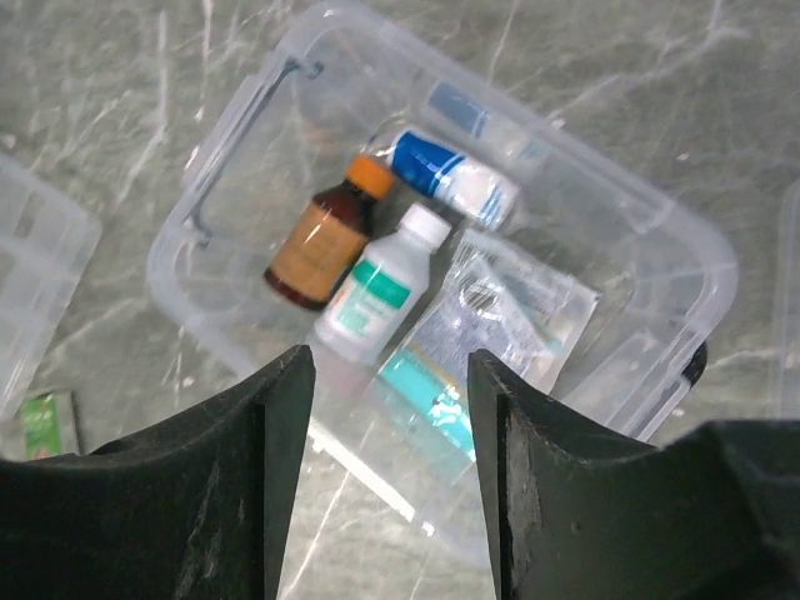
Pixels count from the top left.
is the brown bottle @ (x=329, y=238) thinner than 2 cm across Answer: no
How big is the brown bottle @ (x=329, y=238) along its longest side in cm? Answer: Looks like 10 cm.
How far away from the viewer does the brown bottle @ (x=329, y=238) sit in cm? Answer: Approximately 30 cm.
